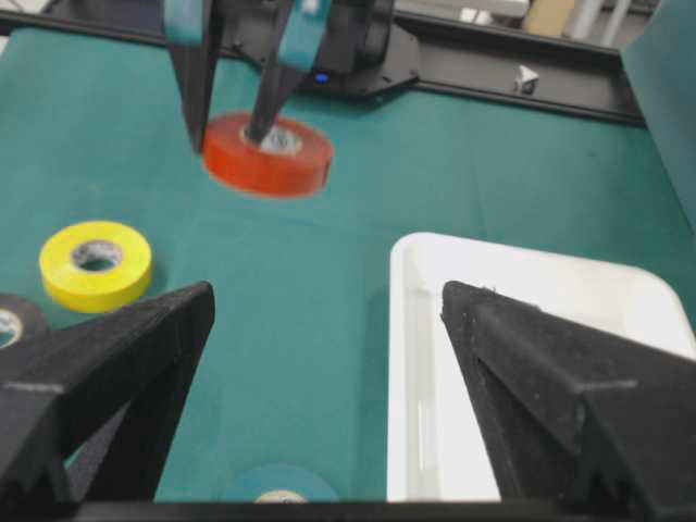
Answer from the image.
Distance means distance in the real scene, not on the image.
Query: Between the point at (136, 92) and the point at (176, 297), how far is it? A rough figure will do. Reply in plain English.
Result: Close to 22 in.
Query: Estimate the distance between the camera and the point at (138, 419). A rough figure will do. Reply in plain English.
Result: About 5 in.
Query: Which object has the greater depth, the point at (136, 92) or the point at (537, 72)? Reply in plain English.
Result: The point at (537, 72) is deeper.
